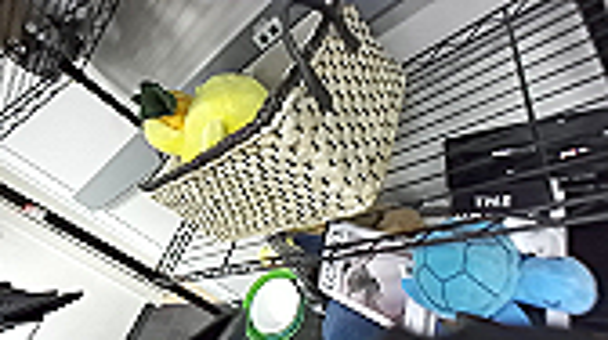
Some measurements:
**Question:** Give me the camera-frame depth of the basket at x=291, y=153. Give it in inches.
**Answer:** 13.4 in

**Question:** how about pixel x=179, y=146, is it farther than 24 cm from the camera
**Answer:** Yes

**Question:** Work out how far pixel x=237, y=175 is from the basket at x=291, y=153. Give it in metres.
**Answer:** 0.085 m

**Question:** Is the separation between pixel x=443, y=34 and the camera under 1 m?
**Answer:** Yes

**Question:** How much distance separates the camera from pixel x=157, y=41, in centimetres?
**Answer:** 73.2 cm

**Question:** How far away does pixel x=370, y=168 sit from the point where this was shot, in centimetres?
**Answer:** 40.0 cm

